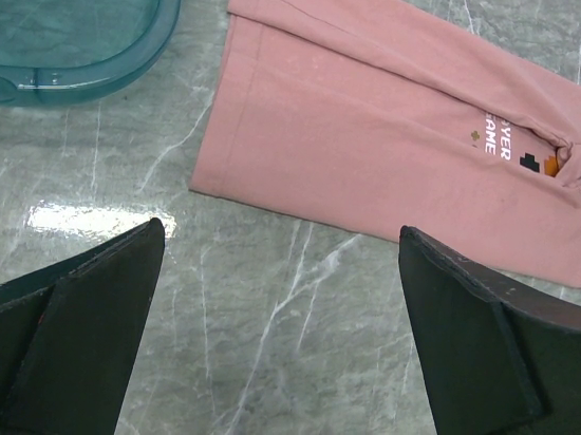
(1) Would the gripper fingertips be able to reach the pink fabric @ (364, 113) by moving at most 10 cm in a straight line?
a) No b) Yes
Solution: a
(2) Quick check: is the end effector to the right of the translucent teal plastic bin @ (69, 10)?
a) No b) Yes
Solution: b
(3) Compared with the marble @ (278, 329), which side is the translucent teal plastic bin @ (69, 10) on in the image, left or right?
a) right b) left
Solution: b
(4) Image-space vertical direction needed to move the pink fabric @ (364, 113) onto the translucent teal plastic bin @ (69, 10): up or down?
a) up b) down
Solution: a
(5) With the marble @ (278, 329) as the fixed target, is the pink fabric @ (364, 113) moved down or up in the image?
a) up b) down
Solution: b
